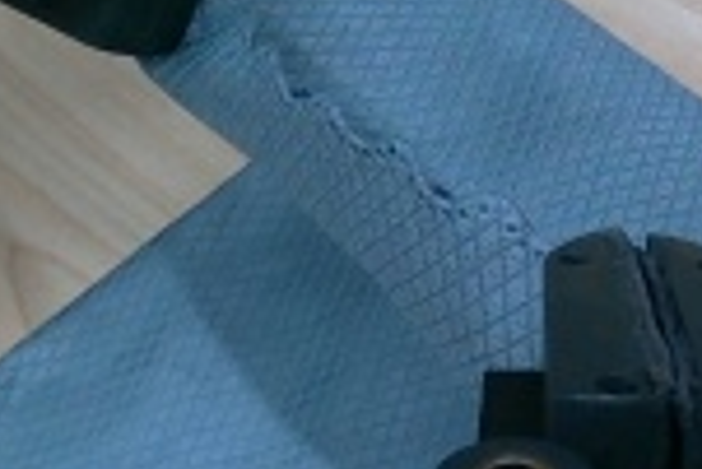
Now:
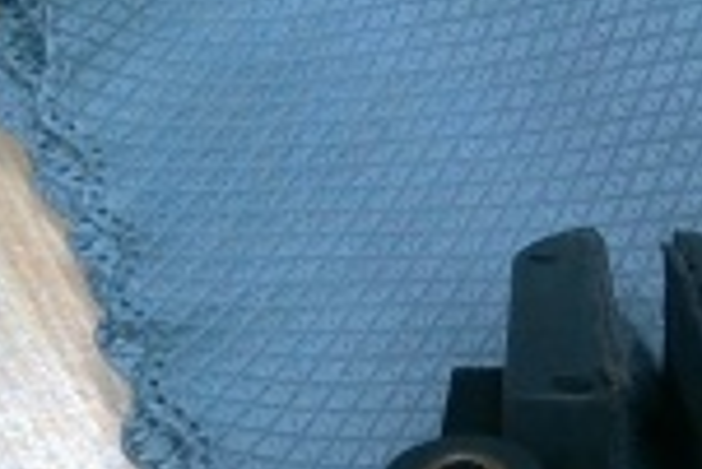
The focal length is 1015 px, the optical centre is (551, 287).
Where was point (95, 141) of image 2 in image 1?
out of view
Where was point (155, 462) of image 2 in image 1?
out of view
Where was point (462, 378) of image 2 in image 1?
on the gripper
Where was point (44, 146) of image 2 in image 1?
out of view
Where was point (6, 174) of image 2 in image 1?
out of view
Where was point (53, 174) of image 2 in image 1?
out of view
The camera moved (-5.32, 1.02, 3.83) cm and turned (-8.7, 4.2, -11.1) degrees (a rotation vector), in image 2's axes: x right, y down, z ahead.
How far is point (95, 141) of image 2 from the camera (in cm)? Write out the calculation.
In image 1: out of view, so can't triangulate
Depth ~ 12.7 cm
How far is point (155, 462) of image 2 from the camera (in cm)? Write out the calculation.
In image 1: out of view, so can't triangulate
Depth ~ 11.0 cm
